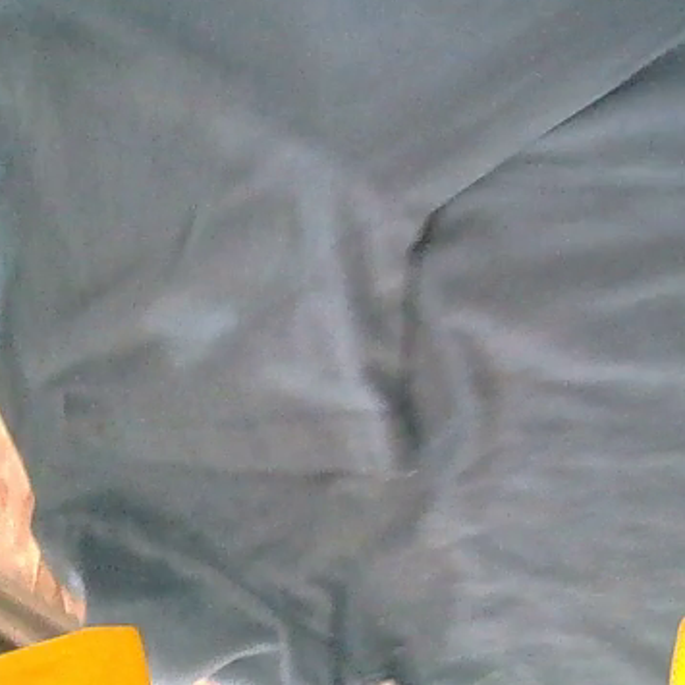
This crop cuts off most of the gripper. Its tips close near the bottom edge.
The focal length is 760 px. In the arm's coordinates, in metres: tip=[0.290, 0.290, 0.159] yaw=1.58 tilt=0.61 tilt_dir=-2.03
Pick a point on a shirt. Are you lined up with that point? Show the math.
Shirt: at (554, 257)
Spot straight below the gripper: (675, 415)
Error right in the picture: about -0.036 m
Error up in the picture: about 0.045 m
Picture right, in the arm's axes = (cos(yaw), sin(yaw)) = (cos(1.58), sin(1.58)) = (-0.009, 1.000)
Picture up, in the arm's axes = (-sin(yaw), cos(yaw)) = (-1.000, -0.009)
Move = error right * picture right + error up * picture up = -0.036 * (-0.009, 1.000) + 0.045 * (-1.000, -0.009) = (-0.045, -0.036) m
Target = tip + move = (0.290, 0.290) + (-0.045, -0.036) = (0.245, 0.254) m
Length of the move = sqrt((-0.045)^2 + (-0.036)^2) = 0.058 m
Lined up (within 0.02 m)? 0.058 >= 0.02, so no
